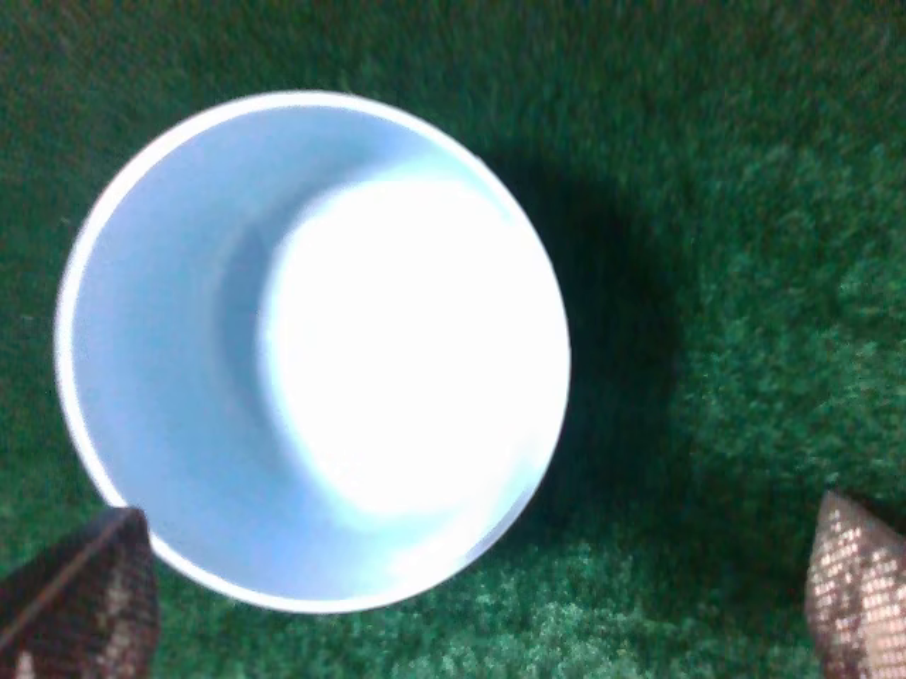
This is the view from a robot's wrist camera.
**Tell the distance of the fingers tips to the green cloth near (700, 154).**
around 14.5 cm

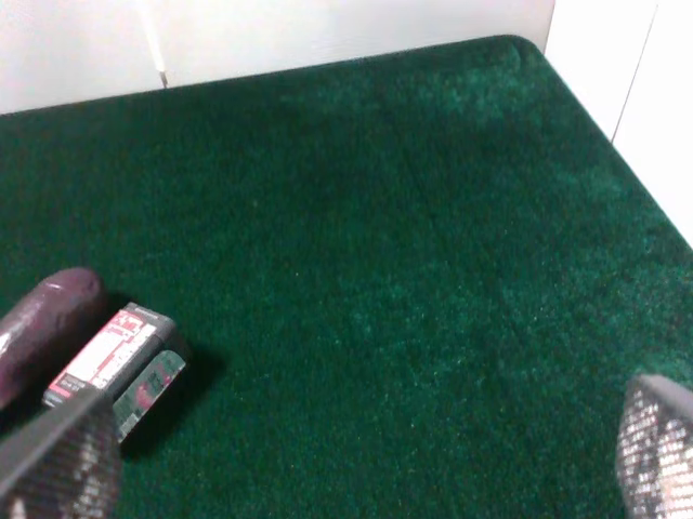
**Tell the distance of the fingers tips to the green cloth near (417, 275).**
around 36.1 cm

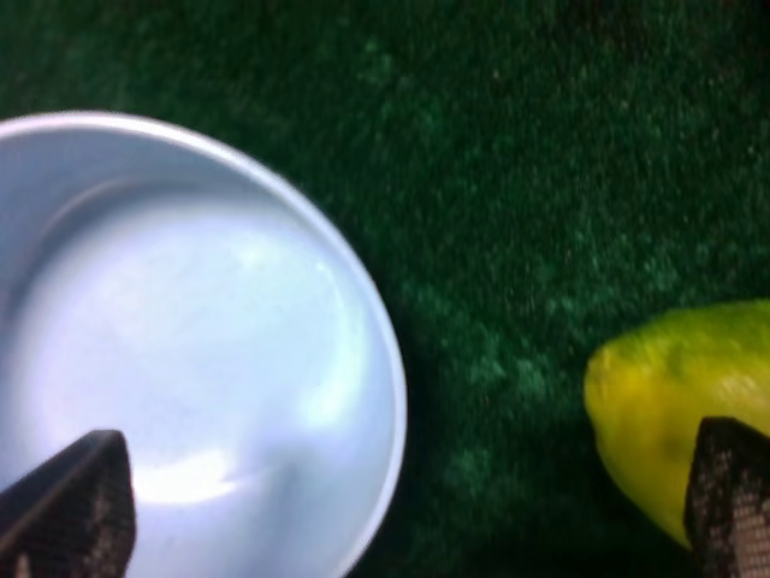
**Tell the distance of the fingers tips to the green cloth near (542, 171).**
around 9.6 cm

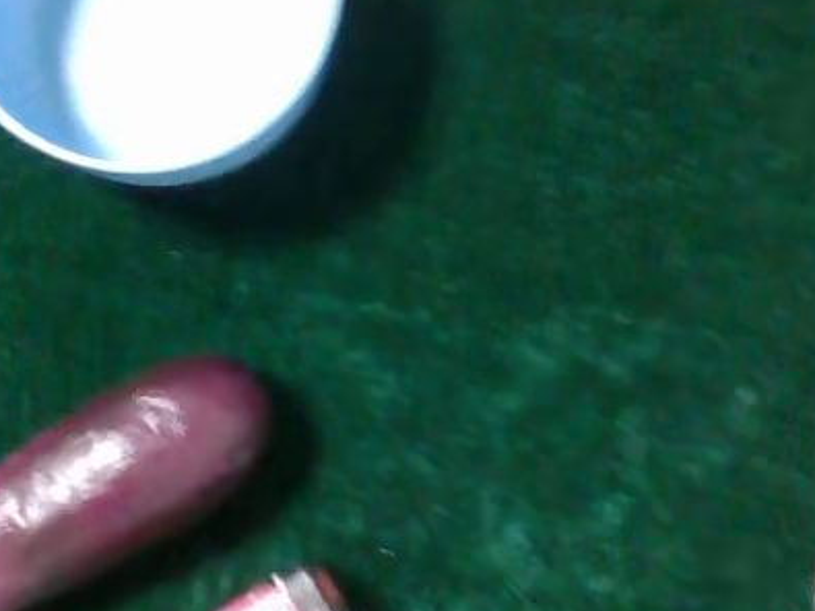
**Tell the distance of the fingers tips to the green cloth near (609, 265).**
around 28.4 cm

